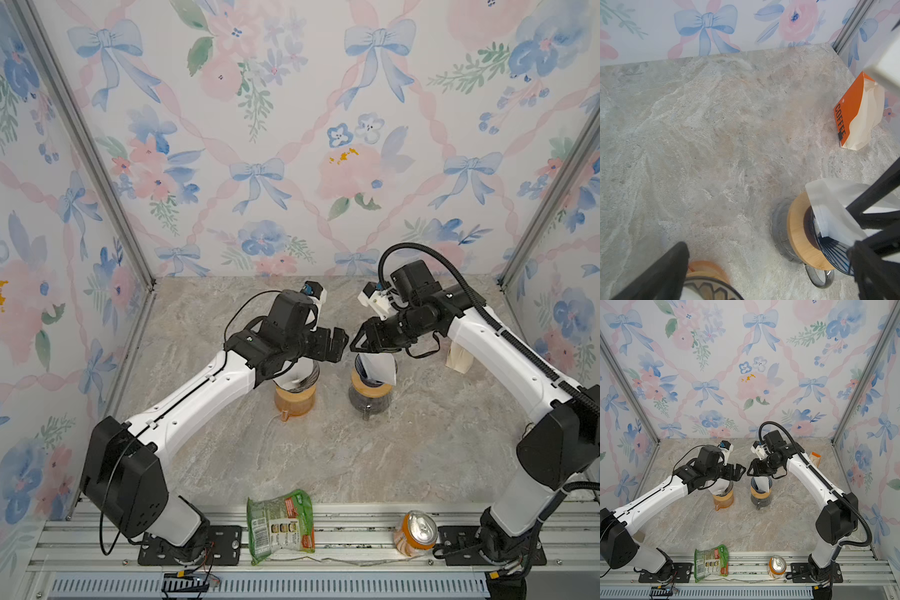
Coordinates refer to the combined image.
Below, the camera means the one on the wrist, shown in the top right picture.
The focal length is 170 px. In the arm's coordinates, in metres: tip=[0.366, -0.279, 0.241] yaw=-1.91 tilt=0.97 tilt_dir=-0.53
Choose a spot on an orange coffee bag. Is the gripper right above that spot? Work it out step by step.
Orange coffee bag: at (858, 111)
Going straight down, the gripper lands at: (732, 248)
Error right in the image ≈ 0.257 m
Error up in the image ≈ 0.263 m
Image right, in the arm's axes = (cos(yaw), sin(yaw)) = (cos(-1.91), sin(-1.91)) = (-0.333, -0.943)
Image up, in the arm's axes = (-sin(yaw), cos(yaw)) = (0.943, -0.333)
Move = error right × image right + error up × image up = 0.257 × (-0.333, -0.943) + 0.263 × (0.943, -0.333) = (0.162, -0.330) m
New position = tip + move = (0.366, -0.279) + (0.162, -0.330) = (0.528, -0.609) m
Distance to move = √(0.162² + (-0.330)²) = 0.368 m
Lined up (within 0.02 m)? 0.368 ≥ 0.02, so no
